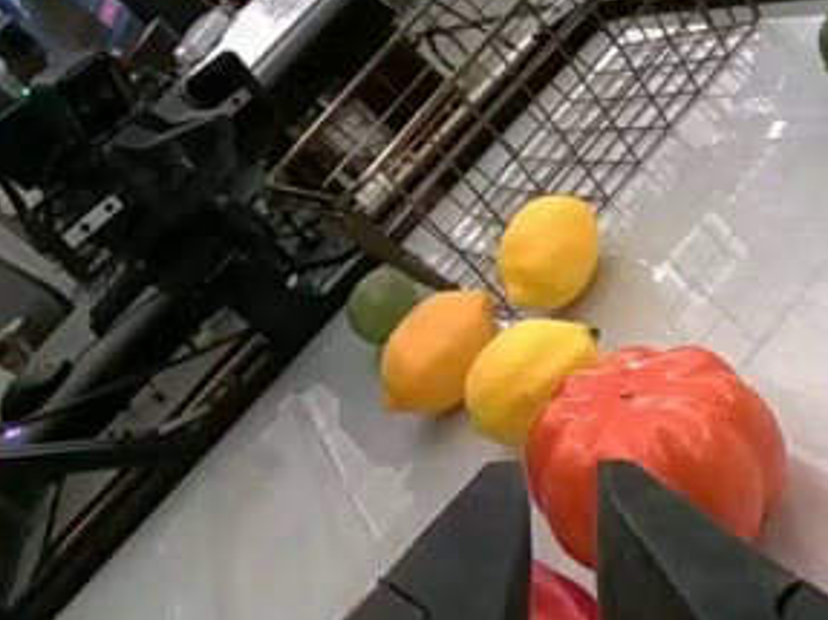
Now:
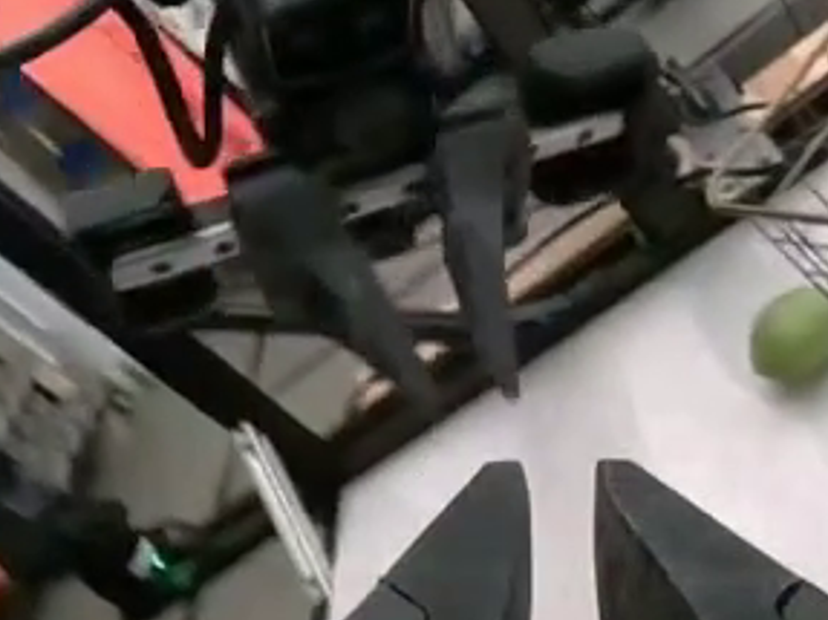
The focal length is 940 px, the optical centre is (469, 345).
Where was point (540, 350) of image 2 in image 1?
[195, 462]
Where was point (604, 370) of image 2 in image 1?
[243, 452]
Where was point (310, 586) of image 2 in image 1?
out of view
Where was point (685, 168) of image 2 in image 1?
[287, 272]
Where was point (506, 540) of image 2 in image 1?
on the gripper
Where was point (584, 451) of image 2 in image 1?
[224, 516]
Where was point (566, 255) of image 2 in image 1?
[209, 376]
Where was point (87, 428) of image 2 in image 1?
out of view
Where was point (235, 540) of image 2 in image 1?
out of view
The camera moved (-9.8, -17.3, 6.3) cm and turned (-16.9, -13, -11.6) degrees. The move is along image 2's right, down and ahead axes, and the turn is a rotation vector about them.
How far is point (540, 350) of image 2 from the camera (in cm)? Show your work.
Match in image 1: (195, 462)
Lens distortion: small
Without the rotation = (195, 462) rotated by (16.9, 13, 11.6) degrees = (424, 149)
Shift in y = 149 - 350 = -201 px
Pixels from centre = 149 - 345 = -196 px
Depth = (focal length * move down - pixels from centre * move ahead) / shift = (940 * (-17.3) - (-196) * 6.3) / (-201) = (-16262 - (-1234.8)) / (-201) = -15027.2 / (-201) = 74.8 cm
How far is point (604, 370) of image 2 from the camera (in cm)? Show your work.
Match in image 1: (243, 452)
Lens distortion: small
Without the rotation = (243, 452) rotated by (16.9, 13, 11.6) degrees = (470, 148)
Shift in y = 148 - 370 = -222 px
Pixels from centre = 148 - 345 = -197 px
Depth = (focal length * move down - pixels from centre * move ahead) / shift = (940 * (-17.3) - (-197) * 6.3) / (-222) = (-16262 - (-1241.1)) / (-222) = -15020.9 / (-222) = 67.7 cm
